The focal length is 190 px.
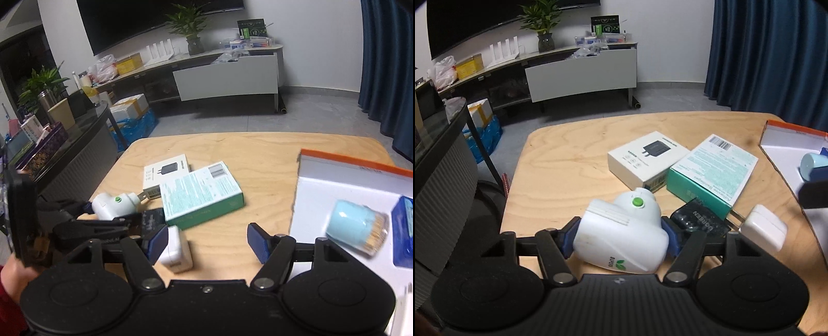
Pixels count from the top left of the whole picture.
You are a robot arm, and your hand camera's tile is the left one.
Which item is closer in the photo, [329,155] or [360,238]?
[360,238]

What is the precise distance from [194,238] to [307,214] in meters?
0.146

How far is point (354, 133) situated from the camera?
35.42 inches

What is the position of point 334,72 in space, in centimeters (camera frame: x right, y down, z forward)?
(101.3, -87.6, 111.7)

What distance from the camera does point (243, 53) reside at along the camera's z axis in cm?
91.1

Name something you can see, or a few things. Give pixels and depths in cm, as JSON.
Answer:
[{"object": "orange-rimmed tray", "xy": [349, 160], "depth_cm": 20.8}, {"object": "small white charger", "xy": [178, 249], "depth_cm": 18.1}, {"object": "green box", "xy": [202, 194], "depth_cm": 24.2}]

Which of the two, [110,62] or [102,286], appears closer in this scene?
[102,286]

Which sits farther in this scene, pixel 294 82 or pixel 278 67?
pixel 294 82

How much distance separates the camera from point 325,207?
218 mm

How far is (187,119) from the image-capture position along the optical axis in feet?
4.416

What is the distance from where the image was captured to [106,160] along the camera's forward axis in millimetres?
645

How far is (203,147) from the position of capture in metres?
0.372

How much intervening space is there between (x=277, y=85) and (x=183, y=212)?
1.023 meters

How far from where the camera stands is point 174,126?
1312 millimetres

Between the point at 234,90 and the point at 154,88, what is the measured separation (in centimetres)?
64.2

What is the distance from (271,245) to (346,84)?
5.727 feet

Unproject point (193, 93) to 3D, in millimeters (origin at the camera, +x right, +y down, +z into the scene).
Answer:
(-96, -542, 1093)

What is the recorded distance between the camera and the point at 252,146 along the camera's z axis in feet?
1.125
